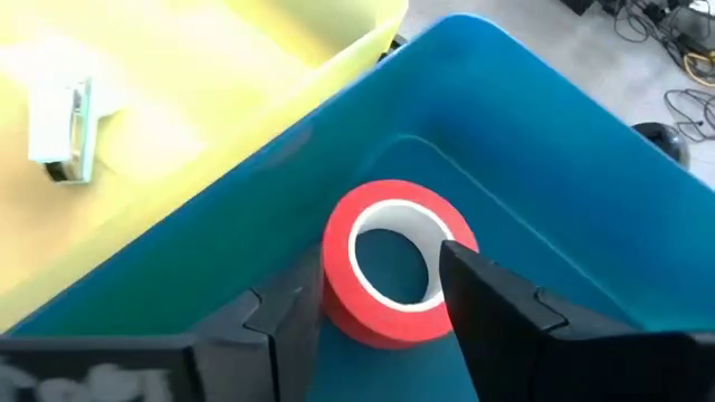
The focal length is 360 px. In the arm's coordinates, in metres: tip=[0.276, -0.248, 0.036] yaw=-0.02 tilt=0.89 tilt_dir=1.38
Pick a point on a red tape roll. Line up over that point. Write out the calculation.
Red tape roll: at (390, 268)
Going straight down, the gripper lands at: (375, 280)
Gap right in the picture ≈ 0.013 m
Gap up in the picture ≈ 0.012 m
Picture right, in the arm's axes = (cos(yaw), sin(yaw)) = (cos(-0.02), sin(-0.02)) = (1.000, -0.020)
Picture up, in the arm's axes = (-sin(yaw), cos(yaw)) = (0.020, 1.000)
Move = gap right × picture right + gap up × picture up = 0.013 × (1.000, -0.020) + 0.012 × (0.020, 1.000) = (0.013, 0.012) m
Target = tip + move = (0.276, -0.248) + (0.013, 0.012) = (0.289, -0.236) m
Length of the move = √(0.013² + 0.012²) = 0.018 m
Lined up already (within 0.02 m)? 0.018 < 0.02, so yes
